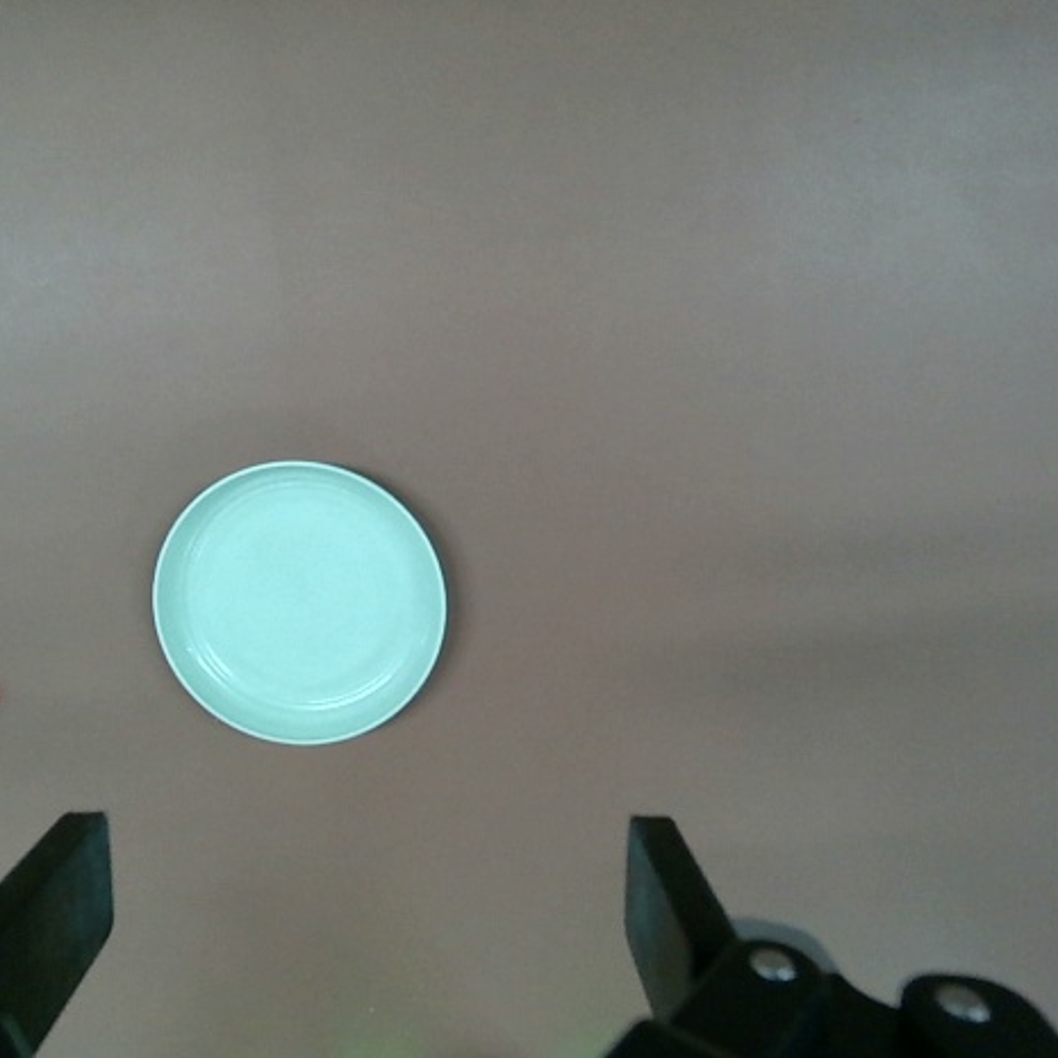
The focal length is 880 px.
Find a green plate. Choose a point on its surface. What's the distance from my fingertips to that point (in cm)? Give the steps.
Where the fingertips would meet: pixel (377, 836), depth ~ 16.4 cm
Green plate: pixel (301, 606), depth ~ 61.3 cm
Ahead = object depth - fingertip depth = 61.3 - 16.4 = 44.9 cm
Right of the fingertips ~ -8.2 cm
Down from the fingertips ~ 0.3 cm
Distance = sqrt(ahead**2 + right**2 + down**2) = sqrt(44.9**2 + (-8.2)**2 + 0.3**2) = 45.6 cm
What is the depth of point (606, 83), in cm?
55.1
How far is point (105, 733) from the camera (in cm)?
64.2
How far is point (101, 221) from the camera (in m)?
0.578
